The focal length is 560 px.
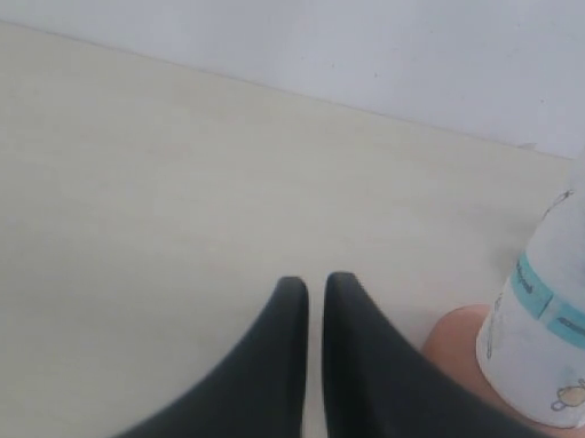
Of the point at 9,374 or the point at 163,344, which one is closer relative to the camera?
the point at 9,374

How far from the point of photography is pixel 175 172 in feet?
1.576

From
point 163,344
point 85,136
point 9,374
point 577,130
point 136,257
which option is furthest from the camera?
point 577,130

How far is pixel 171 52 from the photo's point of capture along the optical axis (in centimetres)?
65.3

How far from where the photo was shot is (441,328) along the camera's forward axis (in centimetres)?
38.0

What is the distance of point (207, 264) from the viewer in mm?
398

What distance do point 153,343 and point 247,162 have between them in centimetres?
22.7

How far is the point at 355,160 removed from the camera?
22.74 inches

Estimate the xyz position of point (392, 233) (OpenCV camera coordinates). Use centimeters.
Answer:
(8.6, 1.3, 48.5)

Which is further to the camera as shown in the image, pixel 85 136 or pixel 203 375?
pixel 85 136

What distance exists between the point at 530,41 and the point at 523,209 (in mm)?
203

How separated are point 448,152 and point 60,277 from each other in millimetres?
452

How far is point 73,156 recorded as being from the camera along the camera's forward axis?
463 millimetres

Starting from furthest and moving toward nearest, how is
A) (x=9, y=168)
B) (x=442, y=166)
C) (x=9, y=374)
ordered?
(x=442, y=166)
(x=9, y=168)
(x=9, y=374)

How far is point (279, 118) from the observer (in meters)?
0.612

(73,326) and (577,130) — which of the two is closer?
(73,326)

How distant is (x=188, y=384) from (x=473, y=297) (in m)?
0.236

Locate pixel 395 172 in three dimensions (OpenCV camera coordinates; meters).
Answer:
(0.107, -0.049, 0.579)

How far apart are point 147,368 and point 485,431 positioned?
0.909 feet

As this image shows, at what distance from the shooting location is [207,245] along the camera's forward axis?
414mm

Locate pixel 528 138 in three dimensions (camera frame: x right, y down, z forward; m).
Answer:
(0.302, -0.103, 0.708)

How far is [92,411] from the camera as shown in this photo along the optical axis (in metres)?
0.293

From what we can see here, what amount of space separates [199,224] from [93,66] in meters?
0.274
